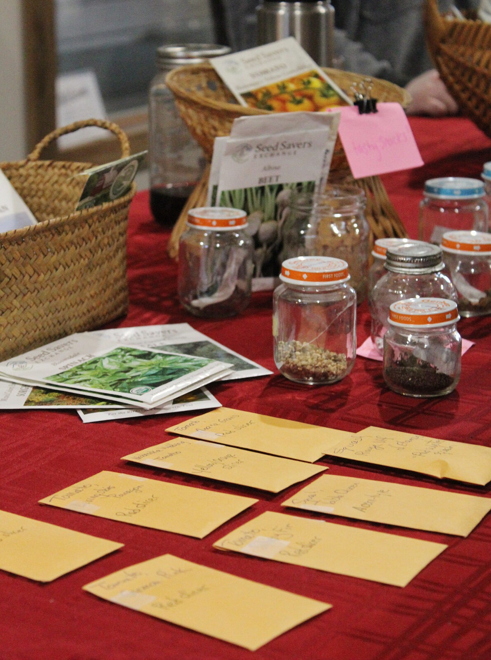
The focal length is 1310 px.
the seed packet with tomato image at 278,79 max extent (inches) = 4.4
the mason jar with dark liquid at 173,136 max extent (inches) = 6.1
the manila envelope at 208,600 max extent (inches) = 4.5
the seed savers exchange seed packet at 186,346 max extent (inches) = 4.7
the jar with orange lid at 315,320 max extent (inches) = 3.1
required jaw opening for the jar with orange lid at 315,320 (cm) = 5.2
